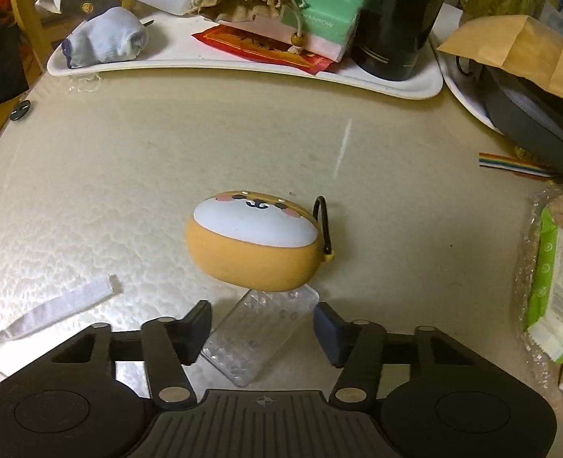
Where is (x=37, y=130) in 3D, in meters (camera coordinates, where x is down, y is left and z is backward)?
(-0.100, 0.238, -0.213)

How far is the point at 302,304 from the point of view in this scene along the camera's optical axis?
0.557 feet

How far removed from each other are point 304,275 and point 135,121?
0.187 meters

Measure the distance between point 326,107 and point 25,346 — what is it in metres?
0.295

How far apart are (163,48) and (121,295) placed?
242 millimetres

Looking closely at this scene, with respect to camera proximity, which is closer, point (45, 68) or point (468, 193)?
point (468, 193)

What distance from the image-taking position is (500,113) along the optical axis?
19.5cm

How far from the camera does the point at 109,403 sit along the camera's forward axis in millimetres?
45

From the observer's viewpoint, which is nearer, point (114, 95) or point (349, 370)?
point (349, 370)

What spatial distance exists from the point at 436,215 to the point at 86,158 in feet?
0.894

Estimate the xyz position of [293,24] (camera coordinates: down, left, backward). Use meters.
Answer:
(-0.170, -0.013, -0.209)

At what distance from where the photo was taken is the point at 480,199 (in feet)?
0.680

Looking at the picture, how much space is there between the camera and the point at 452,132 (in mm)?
233

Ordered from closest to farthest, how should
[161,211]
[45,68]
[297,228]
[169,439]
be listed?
[169,439] → [297,228] → [161,211] → [45,68]

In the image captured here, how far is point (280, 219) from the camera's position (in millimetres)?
138

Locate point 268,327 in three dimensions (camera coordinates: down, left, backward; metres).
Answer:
(0.055, 0.007, -0.164)

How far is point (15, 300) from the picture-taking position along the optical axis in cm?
15.3

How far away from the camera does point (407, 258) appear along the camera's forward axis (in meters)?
0.185

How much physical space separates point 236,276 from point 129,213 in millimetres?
98

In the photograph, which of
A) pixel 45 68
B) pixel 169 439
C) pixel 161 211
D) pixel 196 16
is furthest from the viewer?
pixel 45 68

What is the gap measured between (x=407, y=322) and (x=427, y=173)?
11.4 centimetres

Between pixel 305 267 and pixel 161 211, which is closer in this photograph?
pixel 305 267

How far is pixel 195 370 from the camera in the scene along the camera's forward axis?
152 mm
